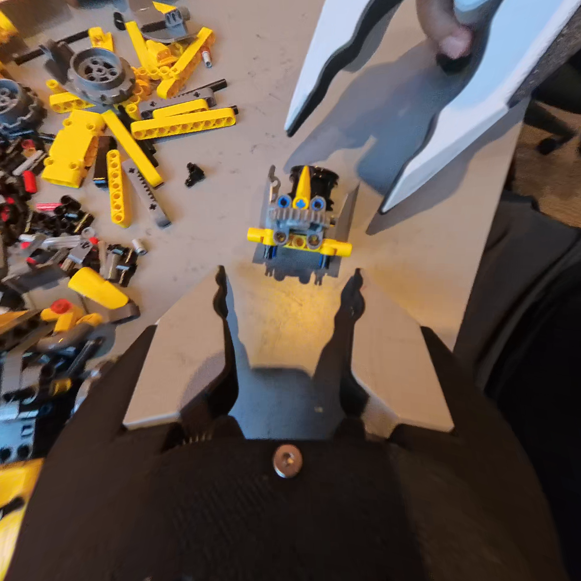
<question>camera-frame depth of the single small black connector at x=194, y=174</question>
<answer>About 16.6 cm from the camera.</answer>
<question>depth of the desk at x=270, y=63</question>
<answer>About 19.5 cm from the camera.</answer>
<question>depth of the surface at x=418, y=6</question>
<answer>About 14.3 cm from the camera.</answer>
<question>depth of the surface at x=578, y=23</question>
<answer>About 8.9 cm from the camera.</answer>
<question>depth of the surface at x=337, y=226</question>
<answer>About 16.4 cm from the camera.</answer>
